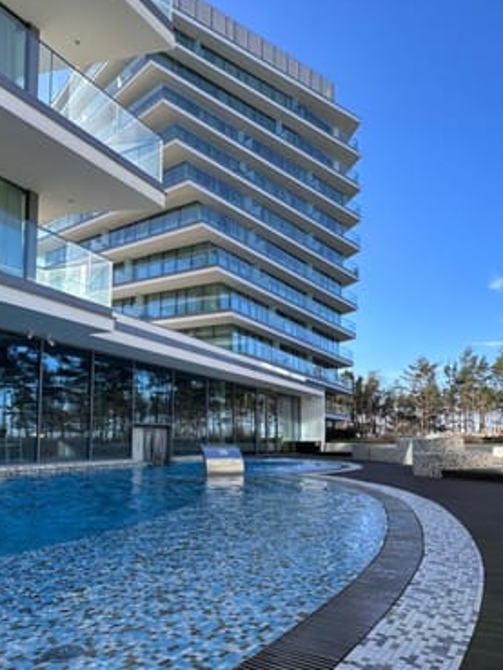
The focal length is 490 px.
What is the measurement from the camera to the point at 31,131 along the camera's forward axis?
10978mm

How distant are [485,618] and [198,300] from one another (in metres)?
24.7

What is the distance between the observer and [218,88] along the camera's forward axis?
31.9 m

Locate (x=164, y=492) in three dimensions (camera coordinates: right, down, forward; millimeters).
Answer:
(-2030, 3743, 11199)

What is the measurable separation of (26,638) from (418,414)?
6158cm

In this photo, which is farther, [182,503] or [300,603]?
[182,503]

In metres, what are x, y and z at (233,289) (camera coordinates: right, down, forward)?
(-0.95, -2.25, 27.87)

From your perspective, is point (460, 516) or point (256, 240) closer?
point (460, 516)

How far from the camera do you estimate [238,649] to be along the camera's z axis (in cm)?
293

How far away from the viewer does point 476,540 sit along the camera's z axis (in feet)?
18.4

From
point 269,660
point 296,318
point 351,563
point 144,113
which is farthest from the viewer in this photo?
point 296,318

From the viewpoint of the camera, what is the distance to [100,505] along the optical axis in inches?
360

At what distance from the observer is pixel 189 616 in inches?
138

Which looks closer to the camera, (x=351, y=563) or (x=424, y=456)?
(x=351, y=563)

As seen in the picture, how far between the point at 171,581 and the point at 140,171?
1133 cm

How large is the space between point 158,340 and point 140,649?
15445 mm

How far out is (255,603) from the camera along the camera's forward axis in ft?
12.4

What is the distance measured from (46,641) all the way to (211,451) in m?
12.6

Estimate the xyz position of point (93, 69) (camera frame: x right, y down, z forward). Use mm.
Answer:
(-9649, -15895, 33744)

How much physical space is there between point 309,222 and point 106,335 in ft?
75.7

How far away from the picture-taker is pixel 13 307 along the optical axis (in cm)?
1128

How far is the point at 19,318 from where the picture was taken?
41.4ft

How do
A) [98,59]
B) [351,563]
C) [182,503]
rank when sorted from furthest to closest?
[98,59], [182,503], [351,563]
